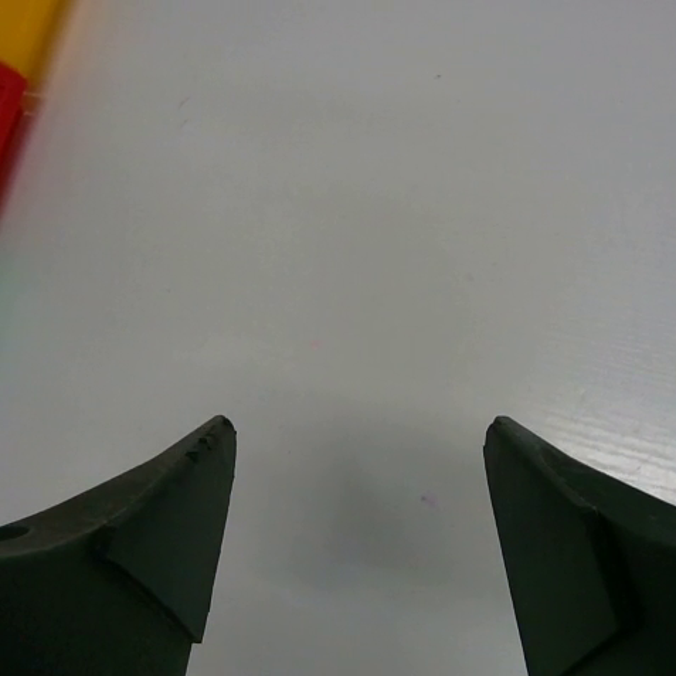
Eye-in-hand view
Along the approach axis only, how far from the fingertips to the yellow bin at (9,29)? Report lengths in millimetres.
It's 344 mm.
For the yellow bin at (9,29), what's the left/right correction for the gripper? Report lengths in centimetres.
24.8 cm to the left.
